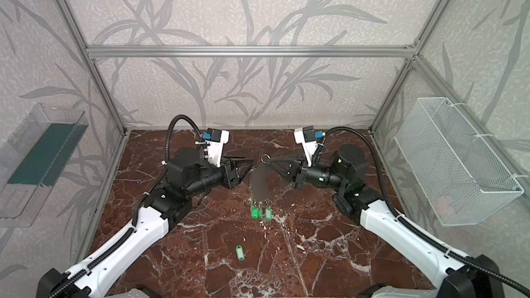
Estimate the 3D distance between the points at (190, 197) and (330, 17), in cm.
77.3
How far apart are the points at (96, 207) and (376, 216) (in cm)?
97.4
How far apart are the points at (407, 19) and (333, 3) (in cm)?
27.1
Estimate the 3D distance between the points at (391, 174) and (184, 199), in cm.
95.4
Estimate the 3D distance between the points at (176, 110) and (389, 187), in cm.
95.7
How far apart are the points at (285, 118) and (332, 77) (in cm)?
27.9
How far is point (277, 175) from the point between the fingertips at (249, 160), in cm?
8.6
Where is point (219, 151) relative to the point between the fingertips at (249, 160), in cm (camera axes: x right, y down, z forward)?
-7.6, -2.6, -7.3
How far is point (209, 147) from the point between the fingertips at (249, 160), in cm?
12.8
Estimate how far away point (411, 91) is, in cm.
103.7
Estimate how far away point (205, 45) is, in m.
0.976
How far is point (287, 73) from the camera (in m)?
1.072
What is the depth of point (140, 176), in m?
1.073
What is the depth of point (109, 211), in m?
0.975
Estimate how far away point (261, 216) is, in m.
0.843
